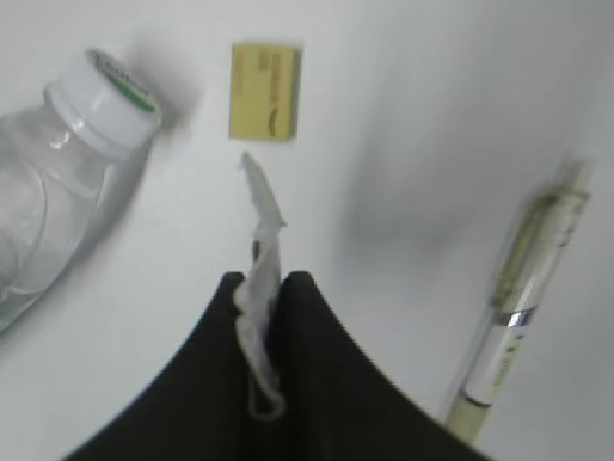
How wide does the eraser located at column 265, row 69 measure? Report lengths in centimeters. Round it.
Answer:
2 cm.
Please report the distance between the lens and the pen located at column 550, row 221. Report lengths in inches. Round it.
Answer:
8 in.
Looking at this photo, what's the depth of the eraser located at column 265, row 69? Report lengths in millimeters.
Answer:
192 mm.
